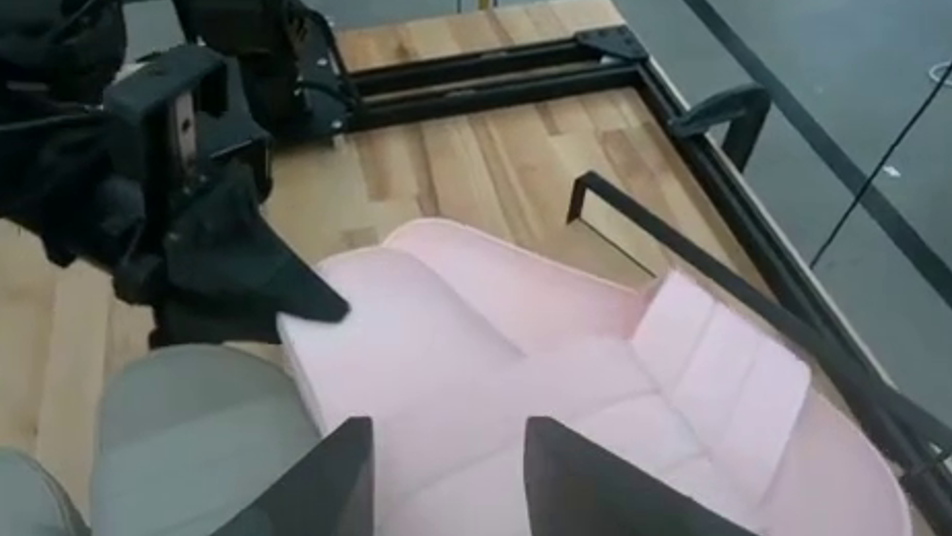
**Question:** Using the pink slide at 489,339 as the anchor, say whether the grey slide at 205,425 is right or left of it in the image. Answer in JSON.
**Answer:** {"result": "left"}

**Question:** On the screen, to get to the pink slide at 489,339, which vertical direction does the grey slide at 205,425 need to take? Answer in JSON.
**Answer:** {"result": "up"}

